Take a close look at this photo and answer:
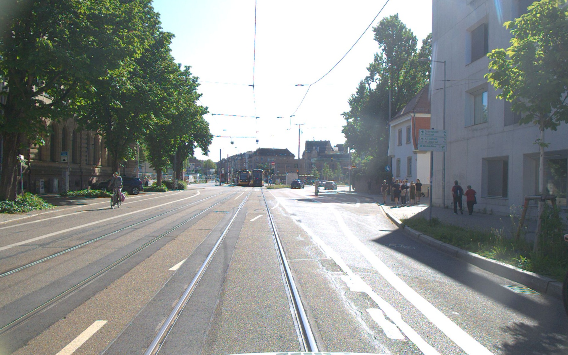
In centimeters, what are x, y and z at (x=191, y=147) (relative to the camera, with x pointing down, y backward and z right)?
(-340, -6325, -1281)

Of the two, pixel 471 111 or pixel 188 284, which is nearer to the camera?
pixel 188 284

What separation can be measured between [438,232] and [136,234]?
836 cm

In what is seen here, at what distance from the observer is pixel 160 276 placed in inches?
295

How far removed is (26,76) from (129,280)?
17.2m

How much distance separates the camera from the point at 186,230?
13781 millimetres

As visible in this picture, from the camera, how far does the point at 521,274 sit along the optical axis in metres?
8.16

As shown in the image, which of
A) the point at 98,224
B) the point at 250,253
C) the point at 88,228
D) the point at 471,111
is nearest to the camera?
the point at 250,253

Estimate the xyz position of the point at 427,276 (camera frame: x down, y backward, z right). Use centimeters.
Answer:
(161, -792, 229)

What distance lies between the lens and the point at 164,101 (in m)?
35.9

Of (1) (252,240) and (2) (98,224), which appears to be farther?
(2) (98,224)

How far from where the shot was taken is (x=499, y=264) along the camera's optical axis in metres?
9.00

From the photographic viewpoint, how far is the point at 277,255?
32.1 ft

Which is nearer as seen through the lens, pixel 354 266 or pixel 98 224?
pixel 354 266

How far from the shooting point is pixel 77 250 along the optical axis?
10.2 meters

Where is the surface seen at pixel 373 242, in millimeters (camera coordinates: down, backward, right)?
(1672, -12341, 2189)

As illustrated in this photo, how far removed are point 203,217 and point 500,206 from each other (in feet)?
45.7

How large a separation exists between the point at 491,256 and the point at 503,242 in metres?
0.73

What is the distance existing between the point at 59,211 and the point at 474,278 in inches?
797

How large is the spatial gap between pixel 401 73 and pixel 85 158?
1714 inches

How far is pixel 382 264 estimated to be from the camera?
28.8ft

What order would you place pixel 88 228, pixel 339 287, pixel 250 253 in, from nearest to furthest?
pixel 339 287 < pixel 250 253 < pixel 88 228

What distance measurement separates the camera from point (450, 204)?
28598mm
